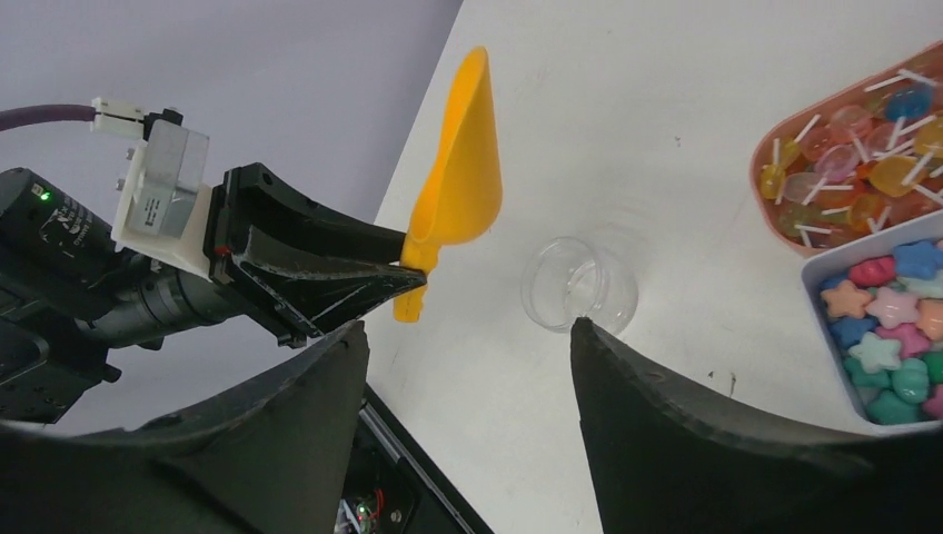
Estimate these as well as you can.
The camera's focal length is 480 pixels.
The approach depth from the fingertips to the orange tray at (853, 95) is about 19.5 cm.
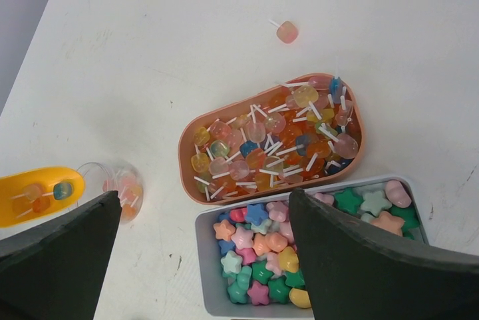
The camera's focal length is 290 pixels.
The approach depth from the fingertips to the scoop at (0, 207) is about 8.9 cm.
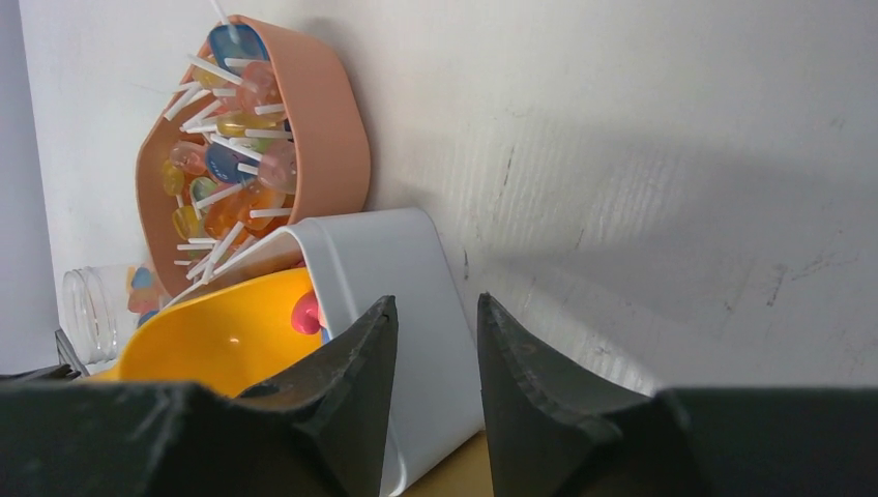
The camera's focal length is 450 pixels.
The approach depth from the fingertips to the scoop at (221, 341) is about 3.1 cm.
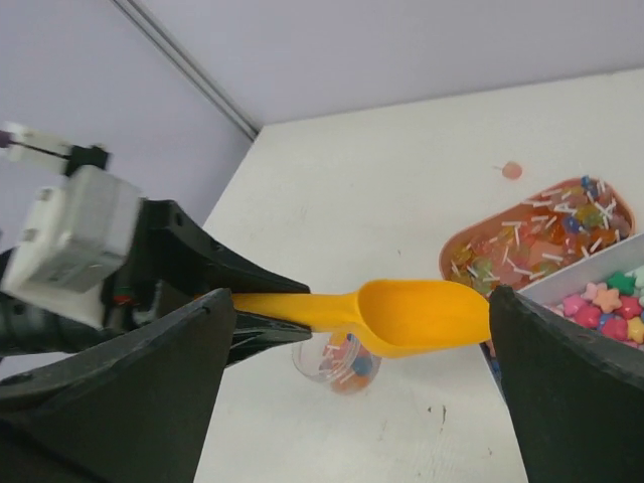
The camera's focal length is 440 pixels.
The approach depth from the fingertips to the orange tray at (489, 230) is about 23.9 cm.
